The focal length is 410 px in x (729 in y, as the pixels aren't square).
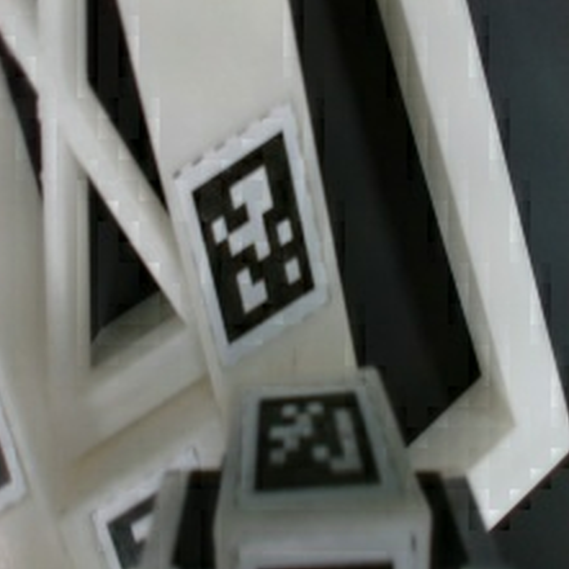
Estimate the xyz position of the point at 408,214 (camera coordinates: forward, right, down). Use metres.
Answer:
(0.185, 0.056, -0.018)

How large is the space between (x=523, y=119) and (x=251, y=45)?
15.4cm

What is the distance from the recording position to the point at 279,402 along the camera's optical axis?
0.075 meters

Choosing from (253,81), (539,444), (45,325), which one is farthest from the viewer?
(539,444)

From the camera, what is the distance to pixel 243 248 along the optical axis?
83 mm

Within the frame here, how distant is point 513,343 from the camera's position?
6.50 inches

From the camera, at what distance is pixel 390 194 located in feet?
0.602

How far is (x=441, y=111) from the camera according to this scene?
0.149 meters

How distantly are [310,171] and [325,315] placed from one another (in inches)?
0.69

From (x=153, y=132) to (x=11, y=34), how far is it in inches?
1.26

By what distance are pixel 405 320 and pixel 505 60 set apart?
7.7 centimetres

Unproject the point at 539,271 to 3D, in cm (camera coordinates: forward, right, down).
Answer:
(19.2, 12.1, -0.3)

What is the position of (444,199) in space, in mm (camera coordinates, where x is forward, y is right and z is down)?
(167, 66, -20)

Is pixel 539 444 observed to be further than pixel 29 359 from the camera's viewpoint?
Yes

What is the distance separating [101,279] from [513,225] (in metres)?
0.174

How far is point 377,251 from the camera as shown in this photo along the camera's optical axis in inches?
7.38

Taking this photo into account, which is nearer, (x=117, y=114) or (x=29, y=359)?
(x=29, y=359)

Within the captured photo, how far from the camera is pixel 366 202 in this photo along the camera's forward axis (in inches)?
7.23

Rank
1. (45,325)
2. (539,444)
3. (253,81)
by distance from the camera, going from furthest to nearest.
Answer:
(539,444) > (45,325) > (253,81)

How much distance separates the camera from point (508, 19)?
174 millimetres

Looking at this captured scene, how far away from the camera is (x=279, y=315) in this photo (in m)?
0.086

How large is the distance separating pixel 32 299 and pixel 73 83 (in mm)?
32

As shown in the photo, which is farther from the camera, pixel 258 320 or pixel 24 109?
pixel 24 109
